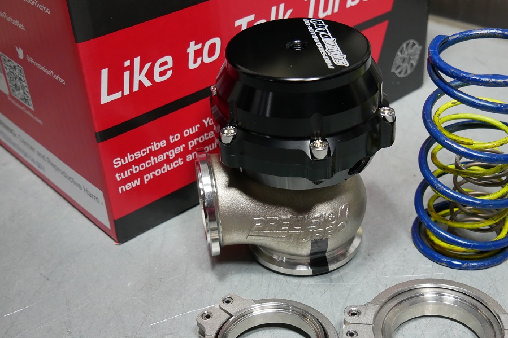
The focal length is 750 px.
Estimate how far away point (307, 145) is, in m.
0.354
